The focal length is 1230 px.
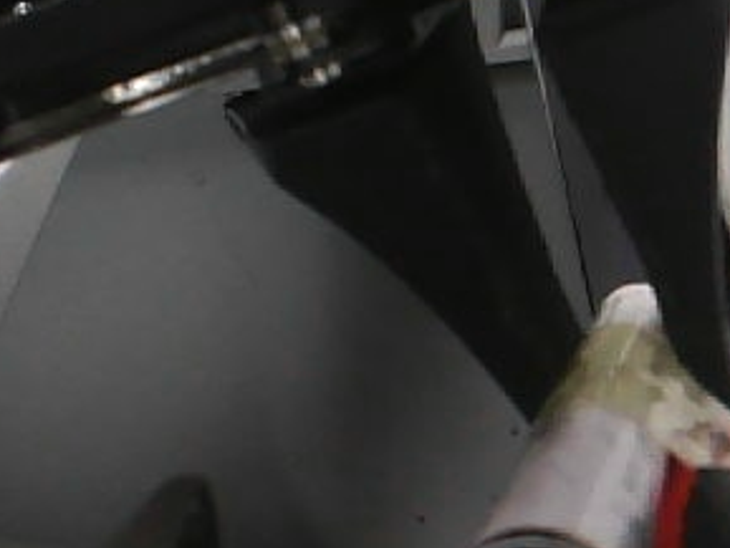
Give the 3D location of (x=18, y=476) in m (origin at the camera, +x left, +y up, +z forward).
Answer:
(0.319, -0.186, 1.186)

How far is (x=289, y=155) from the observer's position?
148mm

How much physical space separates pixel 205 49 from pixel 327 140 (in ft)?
0.058

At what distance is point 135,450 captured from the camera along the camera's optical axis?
3.936ft

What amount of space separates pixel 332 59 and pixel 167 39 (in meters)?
0.020

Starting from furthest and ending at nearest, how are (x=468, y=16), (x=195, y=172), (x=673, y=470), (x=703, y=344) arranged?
(x=195, y=172)
(x=468, y=16)
(x=703, y=344)
(x=673, y=470)

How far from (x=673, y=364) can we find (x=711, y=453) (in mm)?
16

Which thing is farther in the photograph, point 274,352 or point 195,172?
point 195,172

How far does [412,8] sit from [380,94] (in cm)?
1.1

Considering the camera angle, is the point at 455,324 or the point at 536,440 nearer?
the point at 536,440

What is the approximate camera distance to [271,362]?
48.62 inches

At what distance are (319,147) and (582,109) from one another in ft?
0.103

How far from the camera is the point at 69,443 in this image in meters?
1.204

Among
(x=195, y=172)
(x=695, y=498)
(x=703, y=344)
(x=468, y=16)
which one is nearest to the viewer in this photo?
(x=695, y=498)

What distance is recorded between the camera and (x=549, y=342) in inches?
6.44

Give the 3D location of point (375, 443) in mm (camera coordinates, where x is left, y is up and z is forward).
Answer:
(-10, -161, 1188)

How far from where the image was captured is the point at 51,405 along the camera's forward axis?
122.1 cm

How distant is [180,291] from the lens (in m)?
1.281

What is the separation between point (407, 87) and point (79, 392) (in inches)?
44.44

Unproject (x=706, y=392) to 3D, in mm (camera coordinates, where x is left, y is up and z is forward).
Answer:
(-44, -15, 156)

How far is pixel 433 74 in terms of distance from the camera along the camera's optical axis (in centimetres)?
14.9

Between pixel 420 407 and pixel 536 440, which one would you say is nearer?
pixel 536 440

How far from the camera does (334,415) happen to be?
120.6 centimetres
